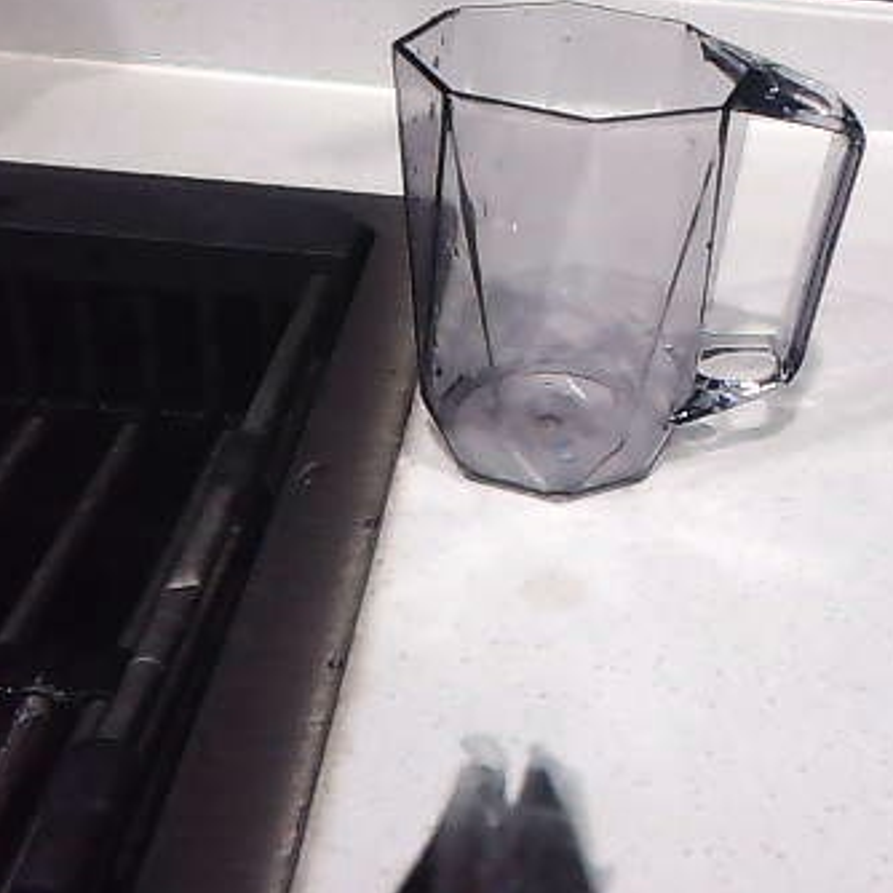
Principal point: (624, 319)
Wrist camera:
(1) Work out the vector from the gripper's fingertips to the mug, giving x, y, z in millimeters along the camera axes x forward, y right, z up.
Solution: 171, 1, 54
